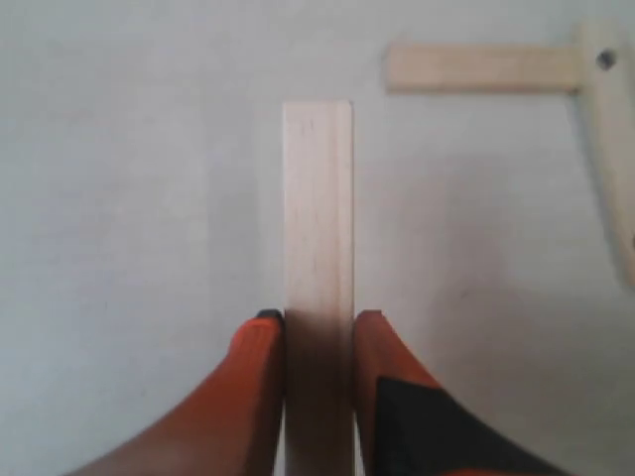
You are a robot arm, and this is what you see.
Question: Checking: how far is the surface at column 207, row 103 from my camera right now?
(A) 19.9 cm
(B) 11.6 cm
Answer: (A) 19.9 cm

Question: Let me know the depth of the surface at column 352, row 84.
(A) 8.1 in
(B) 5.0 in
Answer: (A) 8.1 in

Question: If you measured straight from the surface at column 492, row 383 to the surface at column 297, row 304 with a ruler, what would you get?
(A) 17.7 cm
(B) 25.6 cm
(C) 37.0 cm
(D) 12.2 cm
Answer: (D) 12.2 cm

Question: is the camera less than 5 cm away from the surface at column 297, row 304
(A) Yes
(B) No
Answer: (B) No

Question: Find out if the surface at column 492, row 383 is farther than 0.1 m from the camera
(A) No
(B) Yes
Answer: (B) Yes

